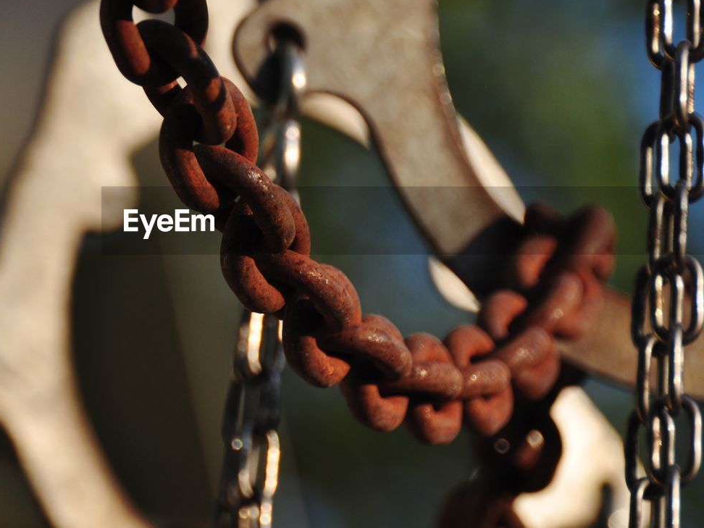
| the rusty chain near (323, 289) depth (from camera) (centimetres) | 57.1 |
